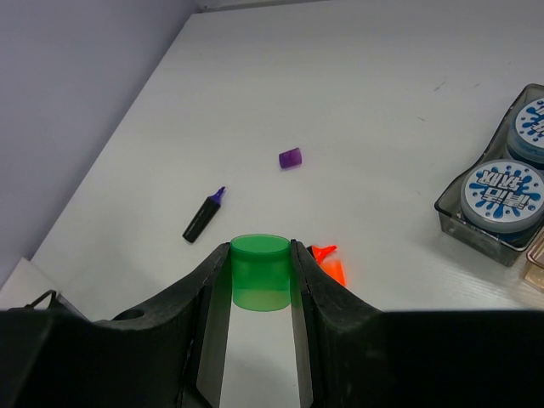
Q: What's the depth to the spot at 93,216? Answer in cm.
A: 65.5cm.
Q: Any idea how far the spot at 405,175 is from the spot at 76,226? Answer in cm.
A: 61.6cm.
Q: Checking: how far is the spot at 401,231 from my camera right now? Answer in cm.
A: 38.2cm.
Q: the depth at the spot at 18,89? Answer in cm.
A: 62.0cm.
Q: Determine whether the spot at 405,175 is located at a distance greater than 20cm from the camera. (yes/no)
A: Yes.
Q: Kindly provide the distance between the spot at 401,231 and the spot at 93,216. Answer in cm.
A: 57.0cm.
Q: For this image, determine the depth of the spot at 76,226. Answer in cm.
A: 66.5cm.
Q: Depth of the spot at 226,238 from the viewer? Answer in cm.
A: 48.8cm.
